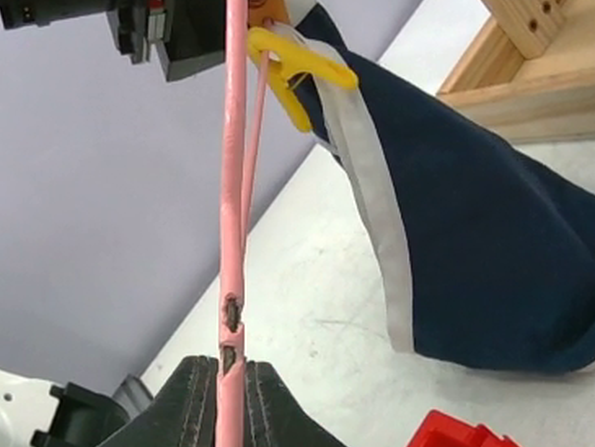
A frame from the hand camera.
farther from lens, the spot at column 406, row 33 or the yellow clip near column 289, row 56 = spot at column 406, row 33
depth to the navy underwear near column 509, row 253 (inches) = 14
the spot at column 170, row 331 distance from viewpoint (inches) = 32
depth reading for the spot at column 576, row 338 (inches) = 14
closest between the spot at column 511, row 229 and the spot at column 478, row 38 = spot at column 511, row 229
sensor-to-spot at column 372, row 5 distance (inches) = 35
